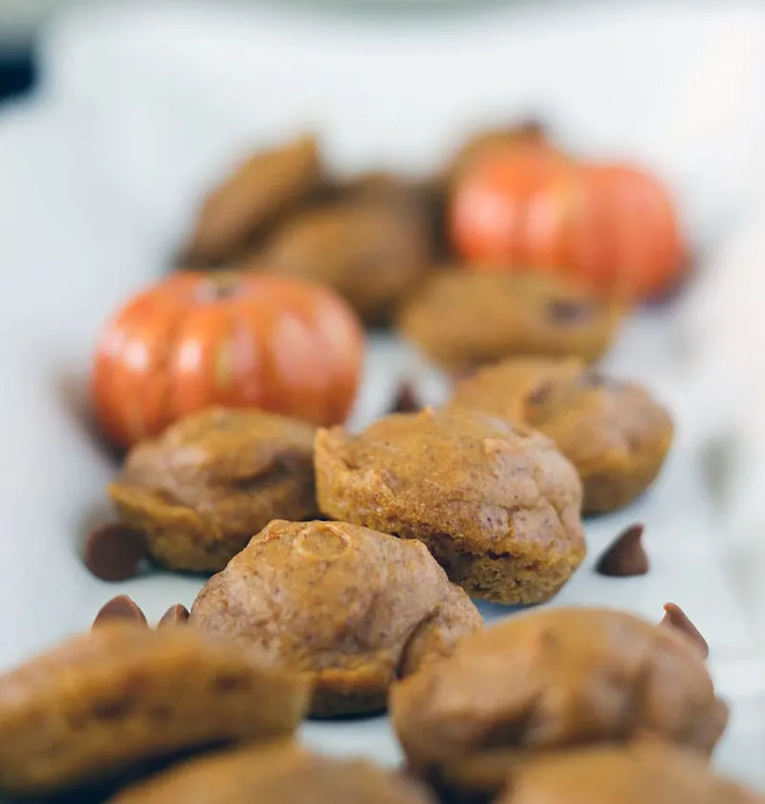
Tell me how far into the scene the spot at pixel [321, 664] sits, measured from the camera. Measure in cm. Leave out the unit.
23.3
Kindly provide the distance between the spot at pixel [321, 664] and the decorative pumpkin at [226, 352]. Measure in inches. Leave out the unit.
4.3
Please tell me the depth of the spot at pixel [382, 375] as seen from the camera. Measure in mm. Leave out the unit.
378
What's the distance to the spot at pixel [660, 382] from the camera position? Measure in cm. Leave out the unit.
36.4
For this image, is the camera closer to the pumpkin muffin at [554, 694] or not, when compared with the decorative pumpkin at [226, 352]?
yep
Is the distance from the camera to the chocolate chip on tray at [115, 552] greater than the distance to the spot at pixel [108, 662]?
yep
